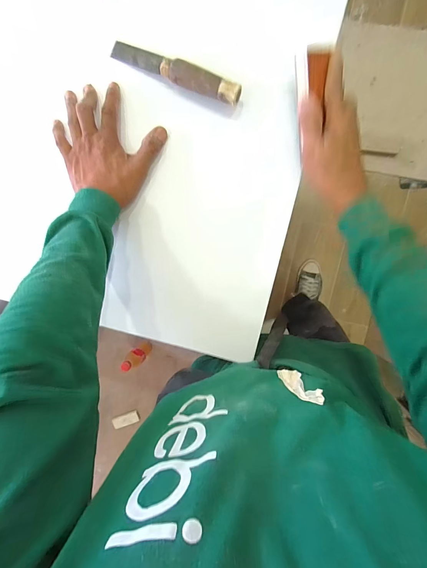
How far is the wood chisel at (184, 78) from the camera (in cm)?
42.1
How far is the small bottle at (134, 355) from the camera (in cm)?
99.3
